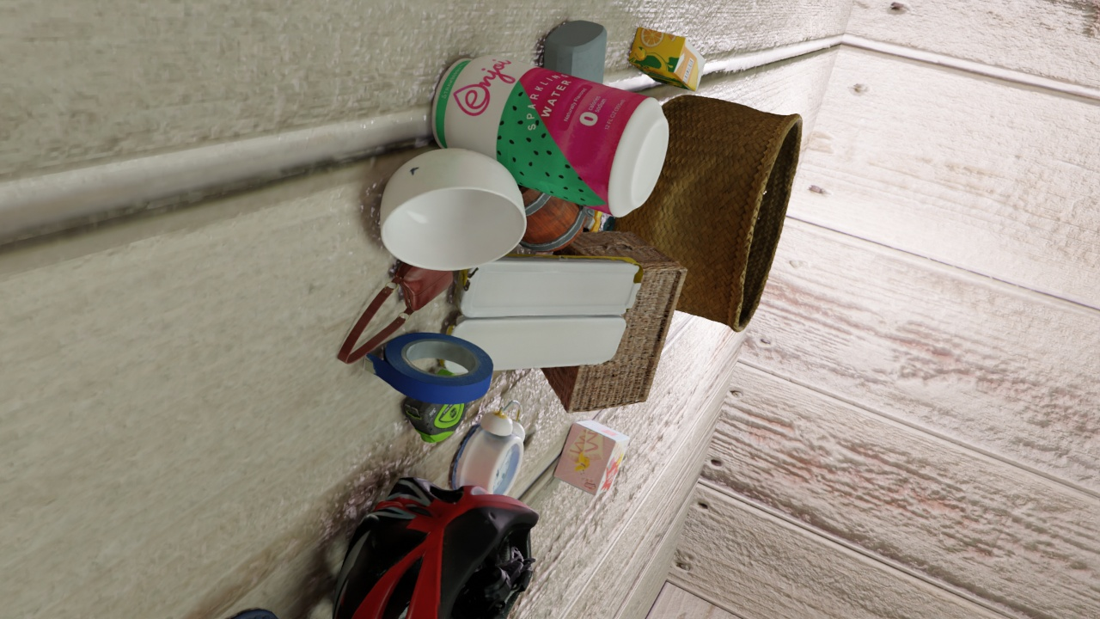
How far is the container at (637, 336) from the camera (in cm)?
92.1
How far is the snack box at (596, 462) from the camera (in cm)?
126.8
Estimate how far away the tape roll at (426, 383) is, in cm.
65.0
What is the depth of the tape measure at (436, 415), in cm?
74.3
